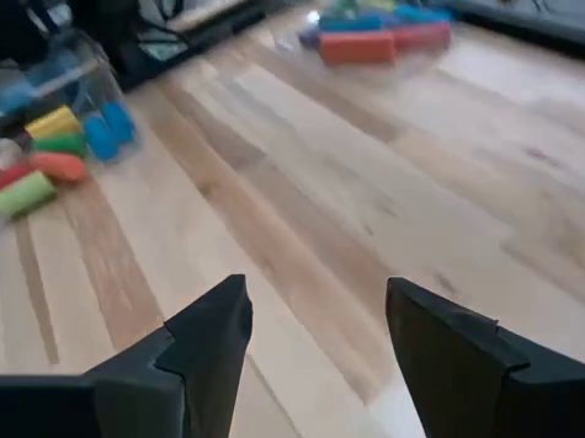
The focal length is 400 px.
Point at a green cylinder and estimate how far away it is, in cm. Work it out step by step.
Location: (68, 143)
Edge pixels: (33, 145), (85, 145)
Size in the image = 85 - 33 = 52 px
Physical size ≈ 6.6 cm
Distance = focal length * physical size / size in the image = 400 * 6.6 / 52 = 50.8 cm
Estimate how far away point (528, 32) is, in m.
0.459
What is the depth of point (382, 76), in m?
0.477
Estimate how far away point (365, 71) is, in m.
0.493
